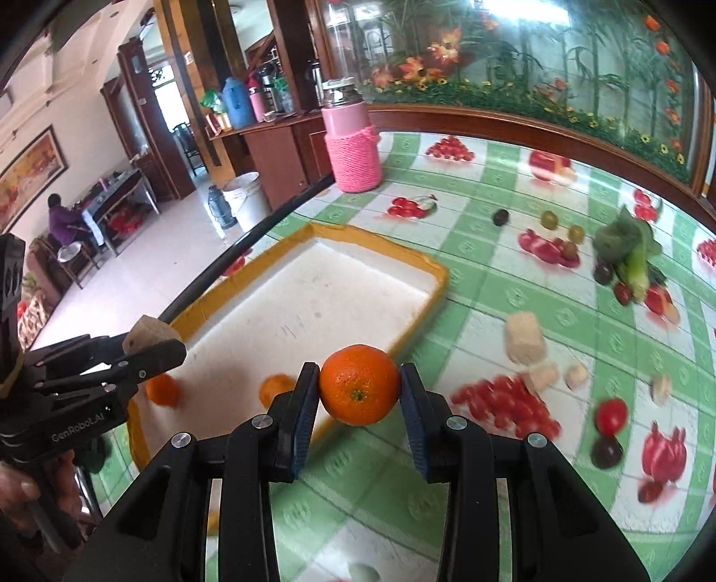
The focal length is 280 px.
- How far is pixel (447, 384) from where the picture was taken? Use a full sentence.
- Relative to the camera, pixel (447, 384) sits at a depth of 197 mm.
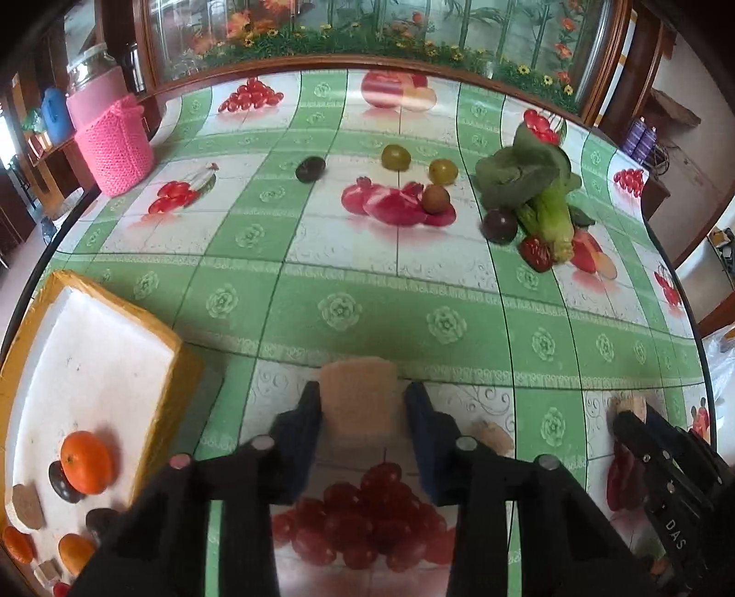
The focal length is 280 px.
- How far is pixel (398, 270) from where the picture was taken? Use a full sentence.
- Relative to the camera, pixel (398, 270) sits at a depth of 167 mm.
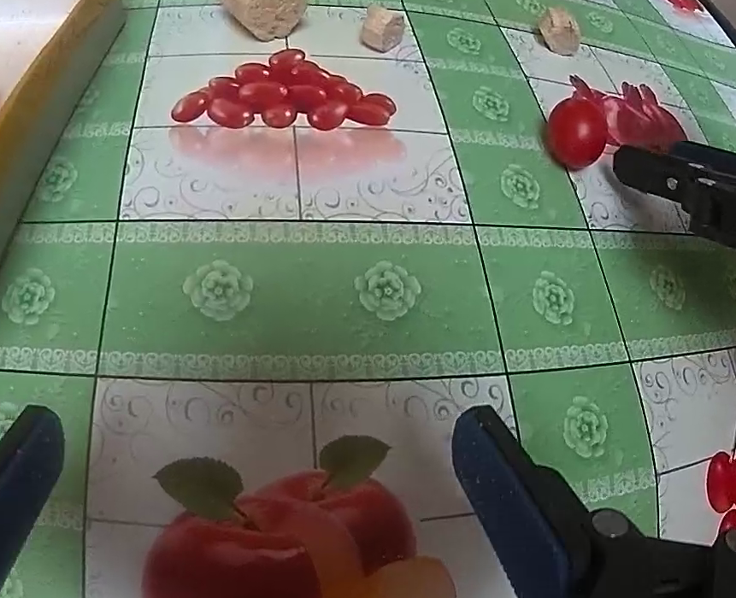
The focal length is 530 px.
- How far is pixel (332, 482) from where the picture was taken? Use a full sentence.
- Relative to the camera, pixel (332, 482) sits at a depth of 149 mm.
